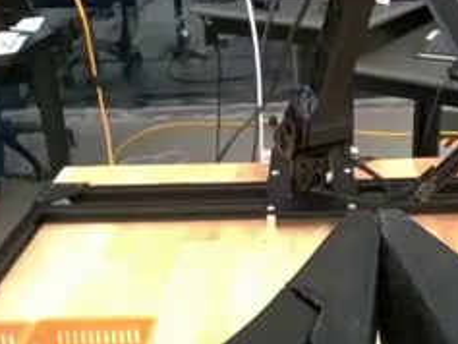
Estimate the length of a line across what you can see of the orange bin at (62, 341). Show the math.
Real size ~ 11.0 cm
Edge pixels: (24, 340), (149, 340)
Size in pixels = 149 - 24 = 125 px
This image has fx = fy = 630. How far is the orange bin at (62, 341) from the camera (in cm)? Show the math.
Depth = focal length * real size / size in pixels = 630 * 11.0 / 125 = 55.4 cm
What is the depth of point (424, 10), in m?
1.397
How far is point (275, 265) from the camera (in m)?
0.729
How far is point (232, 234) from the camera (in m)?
0.792
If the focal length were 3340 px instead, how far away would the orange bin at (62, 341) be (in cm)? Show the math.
Depth = focal length * real size / size in pixels = 3340 * 11.0 / 125 = 293.9 cm
